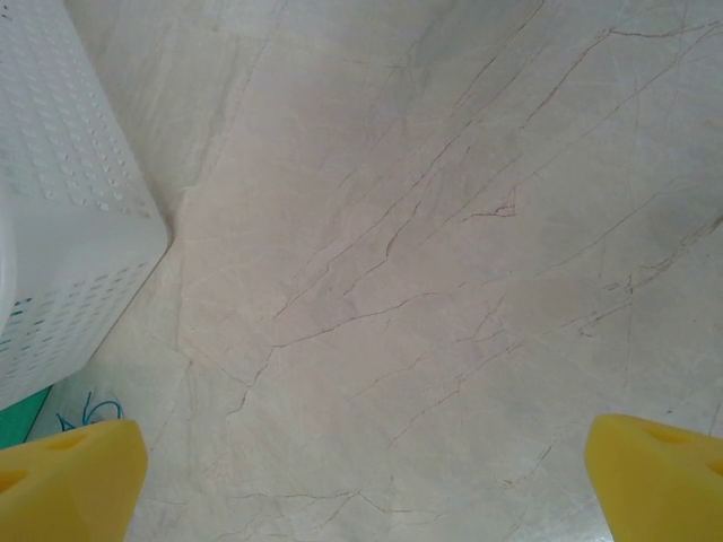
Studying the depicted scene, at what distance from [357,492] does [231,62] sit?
239 mm

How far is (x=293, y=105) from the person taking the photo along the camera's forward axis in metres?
0.22

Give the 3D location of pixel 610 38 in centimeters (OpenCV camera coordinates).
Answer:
(8.1, -7.5, 14.1)

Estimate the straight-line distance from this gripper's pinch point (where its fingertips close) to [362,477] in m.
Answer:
0.14

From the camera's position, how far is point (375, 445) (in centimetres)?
20.9

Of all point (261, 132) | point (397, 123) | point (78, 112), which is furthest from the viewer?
point (78, 112)

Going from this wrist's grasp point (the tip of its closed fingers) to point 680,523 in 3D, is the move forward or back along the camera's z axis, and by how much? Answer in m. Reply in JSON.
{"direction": "back", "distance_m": 0.025}

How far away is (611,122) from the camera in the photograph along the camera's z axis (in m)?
0.14

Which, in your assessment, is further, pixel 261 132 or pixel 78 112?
pixel 78 112

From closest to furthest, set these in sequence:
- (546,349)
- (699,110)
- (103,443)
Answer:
(103,443) < (699,110) < (546,349)

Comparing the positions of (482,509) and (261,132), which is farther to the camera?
(261,132)

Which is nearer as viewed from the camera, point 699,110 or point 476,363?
point 699,110

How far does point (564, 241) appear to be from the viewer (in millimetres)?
154

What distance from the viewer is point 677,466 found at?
0.07 metres

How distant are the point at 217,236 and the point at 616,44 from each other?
8.48 inches

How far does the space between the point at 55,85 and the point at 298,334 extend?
0.713 ft

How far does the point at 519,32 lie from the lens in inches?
6.17

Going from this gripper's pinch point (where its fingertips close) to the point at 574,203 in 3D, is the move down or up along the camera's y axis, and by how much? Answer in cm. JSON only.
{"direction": "up", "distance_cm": 5.9}

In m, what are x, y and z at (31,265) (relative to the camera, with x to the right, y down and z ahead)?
(-0.144, -0.003, 0.195)

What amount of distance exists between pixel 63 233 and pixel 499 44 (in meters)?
0.21

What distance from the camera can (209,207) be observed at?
0.27 m

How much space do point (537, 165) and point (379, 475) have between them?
0.15m

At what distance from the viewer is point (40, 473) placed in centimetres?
6.8

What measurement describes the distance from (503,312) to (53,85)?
0.953 feet

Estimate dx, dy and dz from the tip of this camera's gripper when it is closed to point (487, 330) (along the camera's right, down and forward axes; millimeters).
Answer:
(50, -13, 80)

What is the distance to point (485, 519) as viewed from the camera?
0.587 ft

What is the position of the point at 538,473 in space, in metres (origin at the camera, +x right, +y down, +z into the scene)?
(0.068, 0.075, 0.165)
